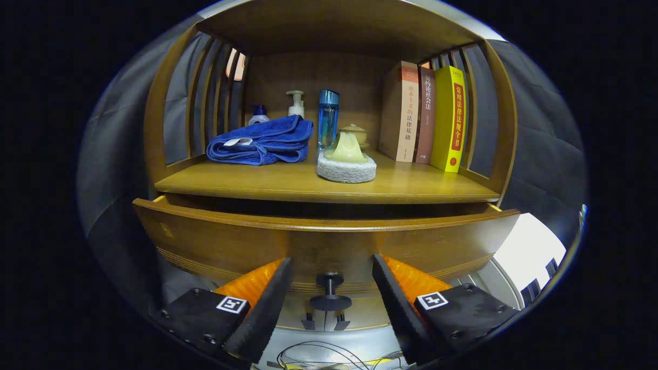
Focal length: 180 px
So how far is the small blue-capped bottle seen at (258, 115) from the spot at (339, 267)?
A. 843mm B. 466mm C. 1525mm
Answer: B
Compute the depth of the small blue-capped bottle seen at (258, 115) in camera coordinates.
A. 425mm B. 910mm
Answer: A
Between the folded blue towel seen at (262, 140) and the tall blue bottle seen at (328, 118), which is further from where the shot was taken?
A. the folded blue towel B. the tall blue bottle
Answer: B
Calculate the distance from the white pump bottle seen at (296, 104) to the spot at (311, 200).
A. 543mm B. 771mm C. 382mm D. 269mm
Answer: C
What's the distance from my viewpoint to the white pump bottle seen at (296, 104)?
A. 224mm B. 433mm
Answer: B
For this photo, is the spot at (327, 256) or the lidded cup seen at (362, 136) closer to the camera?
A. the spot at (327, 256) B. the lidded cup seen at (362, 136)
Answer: A
